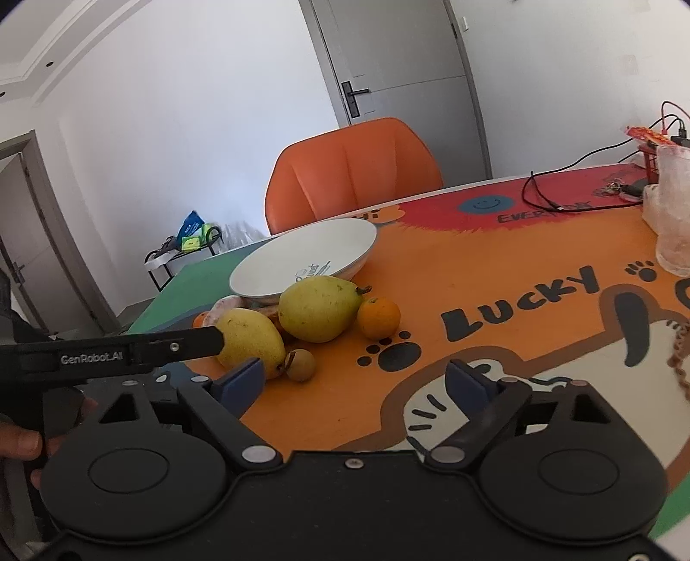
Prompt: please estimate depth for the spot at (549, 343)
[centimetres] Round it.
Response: Approximately 22 cm.

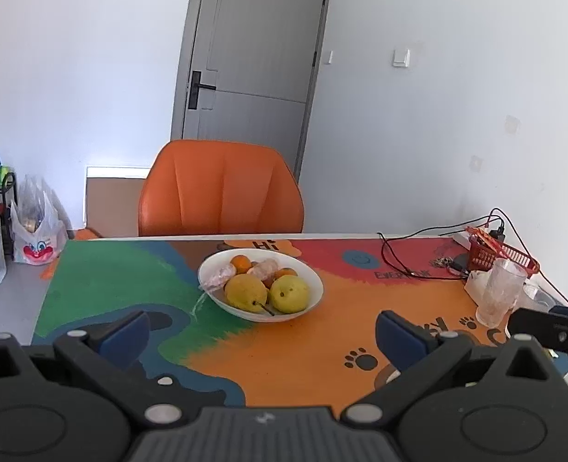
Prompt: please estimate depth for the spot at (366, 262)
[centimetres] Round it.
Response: Approximately 77 cm.

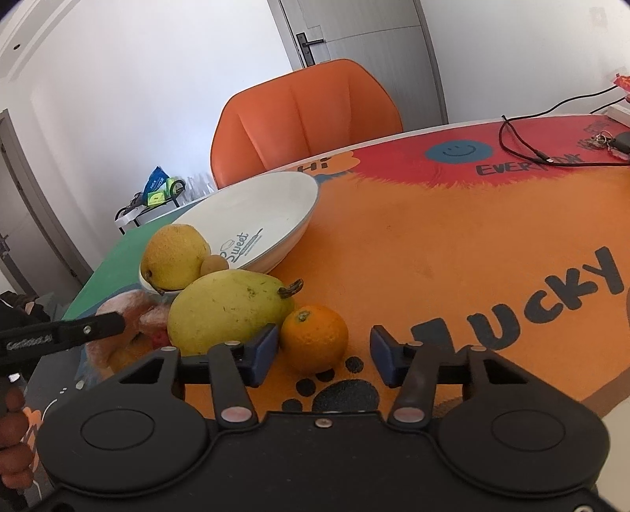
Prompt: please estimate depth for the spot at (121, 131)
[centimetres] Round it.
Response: Approximately 162 cm.

